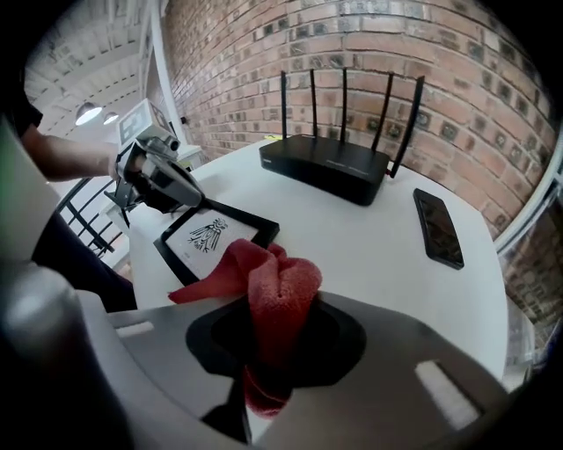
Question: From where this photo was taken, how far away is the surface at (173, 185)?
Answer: I'd estimate 5.9 in.

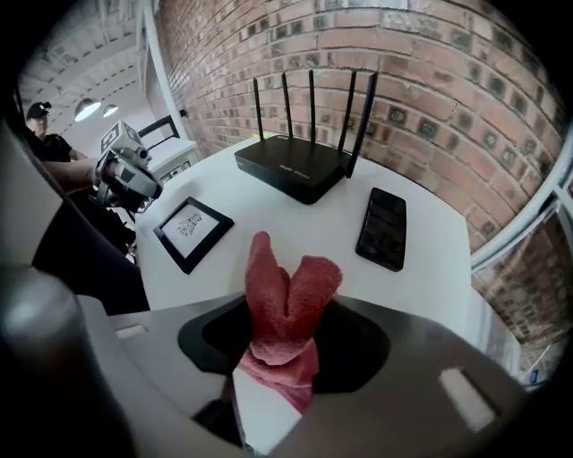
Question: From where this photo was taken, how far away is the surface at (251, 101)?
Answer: I'd estimate 19.1 in.

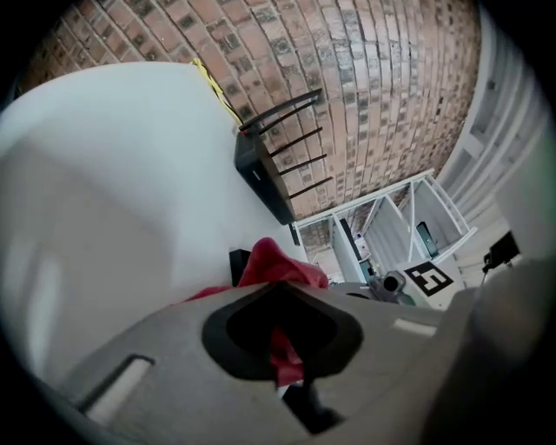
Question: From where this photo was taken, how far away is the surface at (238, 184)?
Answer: I'd estimate 7.8 in.

